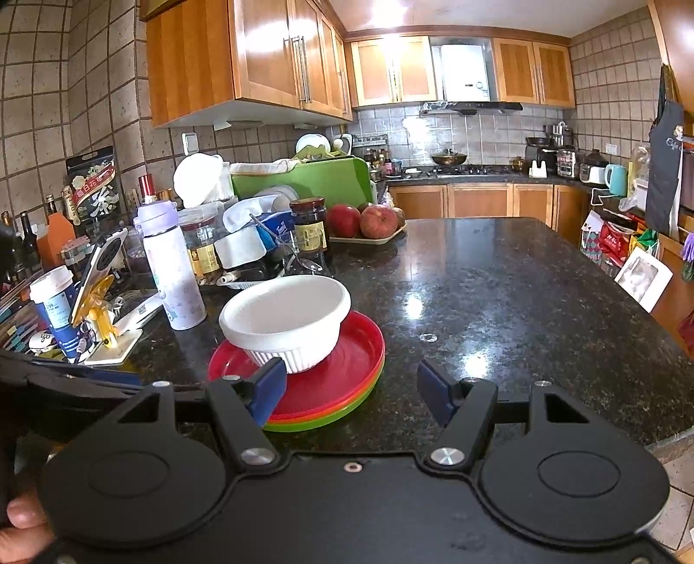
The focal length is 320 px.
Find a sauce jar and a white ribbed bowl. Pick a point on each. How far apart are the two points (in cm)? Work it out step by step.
Sauce jar: at (307, 210), depth ≈ 56.5 cm
White ribbed bowl: at (290, 318), depth ≈ 34.8 cm
Gap in the image plane ≈ 16.9 cm
Depth gap = 56.5 - 34.8 = 21.7 cm
Distance = sqrt(gap in the image plane^2 + depth gap^2) = sqrt(16.9^2 + 21.7^2) = 27.5 cm
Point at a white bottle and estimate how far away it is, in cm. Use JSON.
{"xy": [157, 220], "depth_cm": 38.3}
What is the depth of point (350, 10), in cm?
178.4
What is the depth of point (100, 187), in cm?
79.5
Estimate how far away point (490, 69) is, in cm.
227.4
